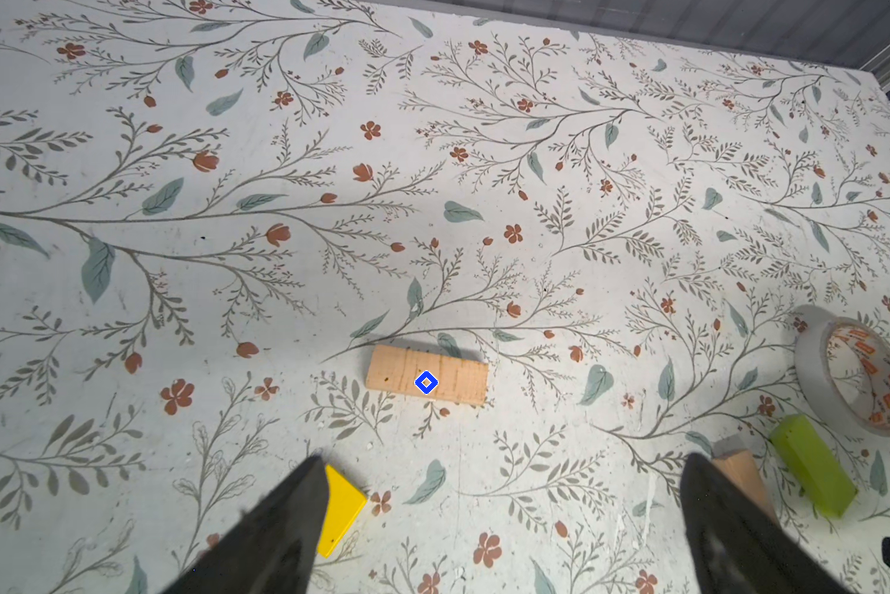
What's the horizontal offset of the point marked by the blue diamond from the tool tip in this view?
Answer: Measured left/right from the fingertips, the point marked by the blue diamond sits 0.046 metres to the left.
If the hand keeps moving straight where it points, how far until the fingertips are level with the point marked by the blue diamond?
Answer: Looking down the gripper's axis, the fingertips are behind the point marked by the blue diamond by 0.130 metres.
